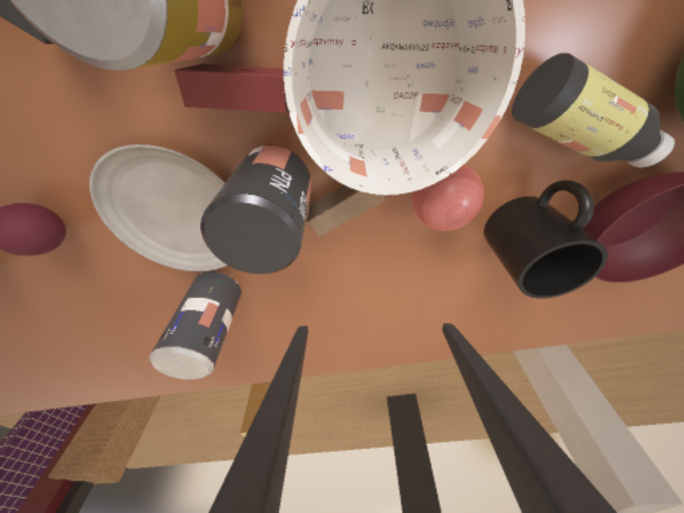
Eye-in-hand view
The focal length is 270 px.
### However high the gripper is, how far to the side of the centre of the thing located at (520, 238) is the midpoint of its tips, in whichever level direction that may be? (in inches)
8.6 inches

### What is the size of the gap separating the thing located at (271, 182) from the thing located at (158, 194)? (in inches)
0.3 inches

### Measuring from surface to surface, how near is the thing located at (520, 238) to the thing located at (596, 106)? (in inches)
0.9 inches

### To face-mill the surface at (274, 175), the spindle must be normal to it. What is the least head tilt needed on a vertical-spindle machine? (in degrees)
90°

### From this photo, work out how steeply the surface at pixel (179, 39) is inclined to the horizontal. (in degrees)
90°

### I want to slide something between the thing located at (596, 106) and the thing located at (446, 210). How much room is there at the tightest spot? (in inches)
1.9 inches

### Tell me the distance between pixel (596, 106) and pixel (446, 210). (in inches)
4.9 inches

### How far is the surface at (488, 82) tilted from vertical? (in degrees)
2°

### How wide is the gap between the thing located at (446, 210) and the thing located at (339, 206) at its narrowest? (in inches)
1.0 inches

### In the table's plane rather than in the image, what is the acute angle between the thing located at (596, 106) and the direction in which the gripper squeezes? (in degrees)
23°

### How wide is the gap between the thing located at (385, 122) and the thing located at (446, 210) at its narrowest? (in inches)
0.8 inches

